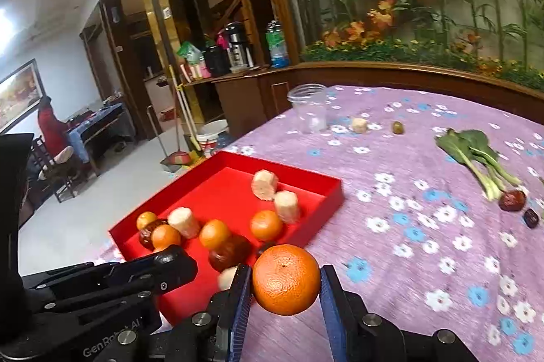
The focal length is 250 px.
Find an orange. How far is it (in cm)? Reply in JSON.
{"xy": [285, 273], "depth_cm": 10.8}
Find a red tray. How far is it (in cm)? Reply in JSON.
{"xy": [215, 188], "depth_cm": 38.9}
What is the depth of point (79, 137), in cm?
242.3
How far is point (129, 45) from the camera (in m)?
2.605
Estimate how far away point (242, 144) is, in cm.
47.7
